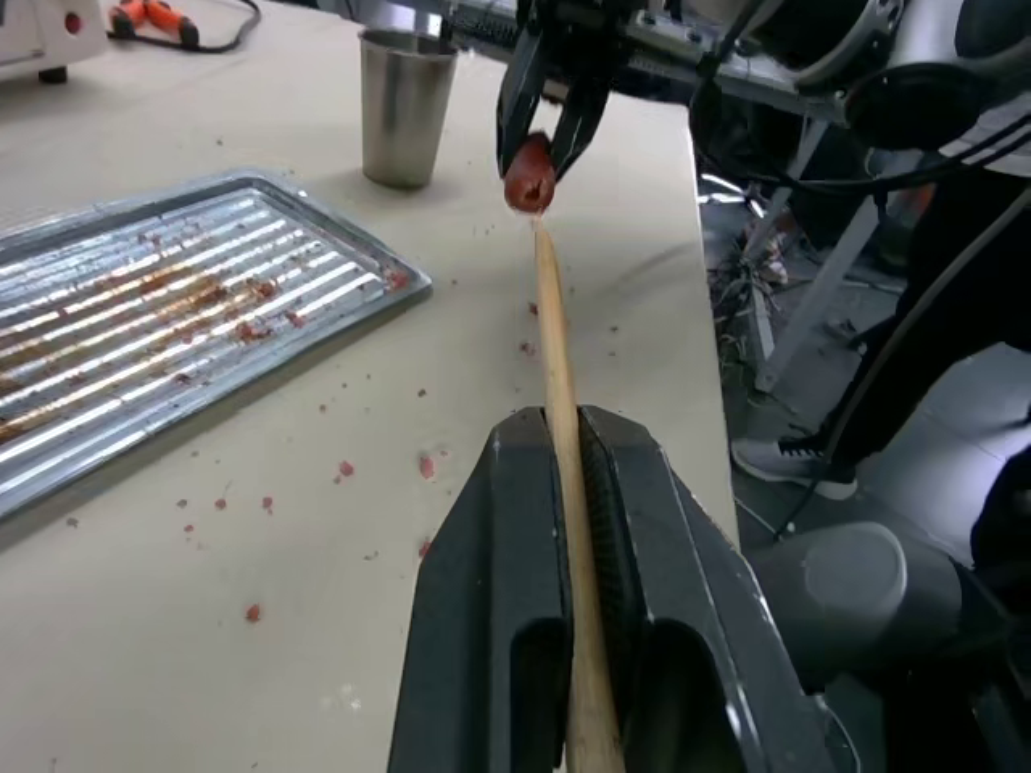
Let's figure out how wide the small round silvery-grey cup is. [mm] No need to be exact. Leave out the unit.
54
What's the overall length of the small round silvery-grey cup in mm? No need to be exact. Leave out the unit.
99
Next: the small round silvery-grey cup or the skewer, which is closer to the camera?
skewer
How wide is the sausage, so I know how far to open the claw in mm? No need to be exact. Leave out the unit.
20
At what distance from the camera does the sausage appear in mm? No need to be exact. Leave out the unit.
243
